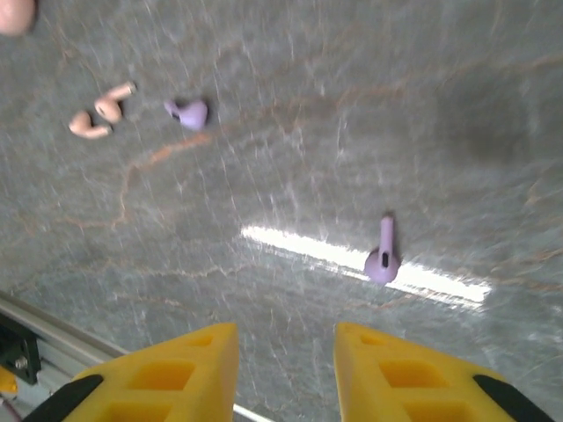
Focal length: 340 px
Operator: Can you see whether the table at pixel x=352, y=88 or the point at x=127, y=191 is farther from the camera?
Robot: The farther one is the point at x=127, y=191.
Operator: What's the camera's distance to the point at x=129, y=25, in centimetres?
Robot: It's about 21.0 cm away.
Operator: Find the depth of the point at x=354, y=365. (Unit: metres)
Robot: 0.069 m, roughly.
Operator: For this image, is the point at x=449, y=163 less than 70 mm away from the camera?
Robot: Nope
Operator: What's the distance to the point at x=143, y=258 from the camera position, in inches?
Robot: It's roughly 10.1 in from the lens.
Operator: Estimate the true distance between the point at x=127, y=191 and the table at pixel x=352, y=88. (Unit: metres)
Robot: Close to 0.176 m.
